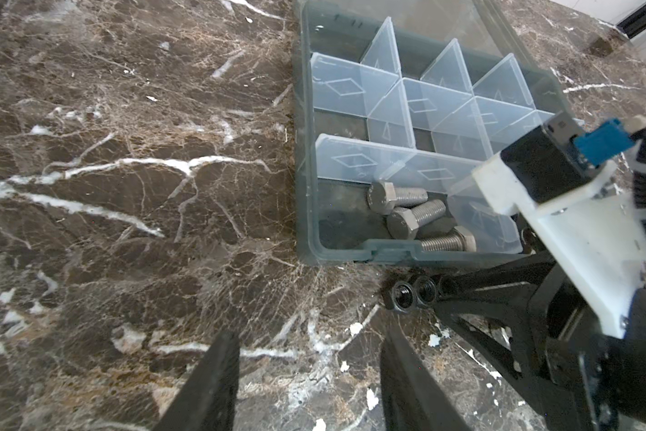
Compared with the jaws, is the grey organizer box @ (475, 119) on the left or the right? The grey organizer box @ (475, 119)? right.
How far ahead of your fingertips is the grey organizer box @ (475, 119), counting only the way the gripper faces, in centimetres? Approximately 18.7 cm.
